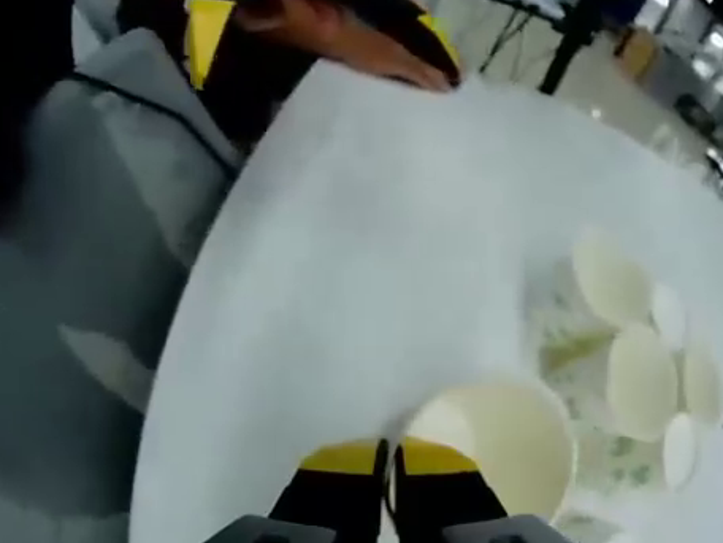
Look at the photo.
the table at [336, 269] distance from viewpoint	25.2 cm
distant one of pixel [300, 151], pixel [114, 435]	pixel [300, 151]
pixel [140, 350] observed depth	21.6 cm
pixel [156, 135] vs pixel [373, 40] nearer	pixel [156, 135]
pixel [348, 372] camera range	21.5 cm
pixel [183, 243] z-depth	25.7 cm
